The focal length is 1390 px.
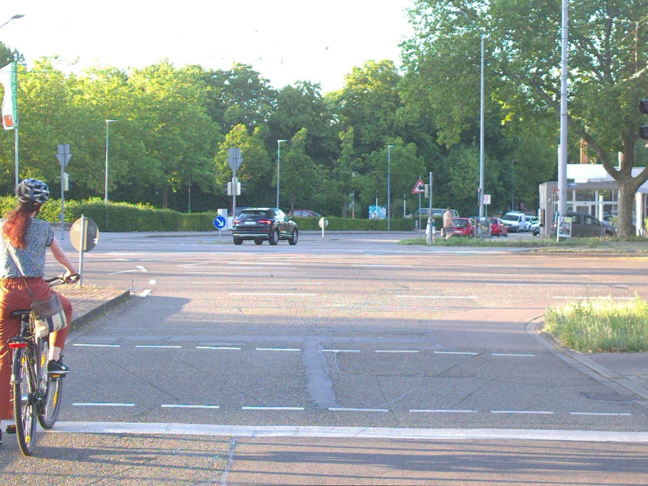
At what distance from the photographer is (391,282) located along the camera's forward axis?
2865cm

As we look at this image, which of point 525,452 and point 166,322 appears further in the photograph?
point 166,322

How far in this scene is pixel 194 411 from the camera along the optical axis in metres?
11.3

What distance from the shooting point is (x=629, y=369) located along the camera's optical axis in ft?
49.3

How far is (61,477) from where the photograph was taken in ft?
27.3

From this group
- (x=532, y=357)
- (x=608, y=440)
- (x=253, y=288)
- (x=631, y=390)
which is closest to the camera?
(x=608, y=440)

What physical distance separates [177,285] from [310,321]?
7738 mm

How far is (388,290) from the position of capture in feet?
87.1

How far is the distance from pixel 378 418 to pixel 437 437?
3.10 ft

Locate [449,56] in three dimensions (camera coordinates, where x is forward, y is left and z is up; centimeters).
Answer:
(6611, -597, 882)

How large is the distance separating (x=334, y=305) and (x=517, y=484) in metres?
14.7

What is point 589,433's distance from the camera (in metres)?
10.6

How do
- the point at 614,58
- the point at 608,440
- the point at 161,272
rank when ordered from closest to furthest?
the point at 608,440 < the point at 161,272 < the point at 614,58

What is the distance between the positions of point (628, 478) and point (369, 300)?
15.6m

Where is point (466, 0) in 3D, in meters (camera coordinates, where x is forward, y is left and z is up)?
(66.36, -6.81, 11.54)

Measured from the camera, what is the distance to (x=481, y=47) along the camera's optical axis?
66.9 meters

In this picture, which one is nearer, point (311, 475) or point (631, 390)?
point (311, 475)

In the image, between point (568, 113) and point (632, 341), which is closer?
point (632, 341)

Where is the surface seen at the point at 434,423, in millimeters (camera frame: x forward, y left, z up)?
(10837, -861, -1402)

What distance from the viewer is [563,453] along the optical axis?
30.9 feet

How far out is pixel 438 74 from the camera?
67.3 m

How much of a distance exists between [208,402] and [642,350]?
6.62 meters

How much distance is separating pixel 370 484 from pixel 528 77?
5799 cm
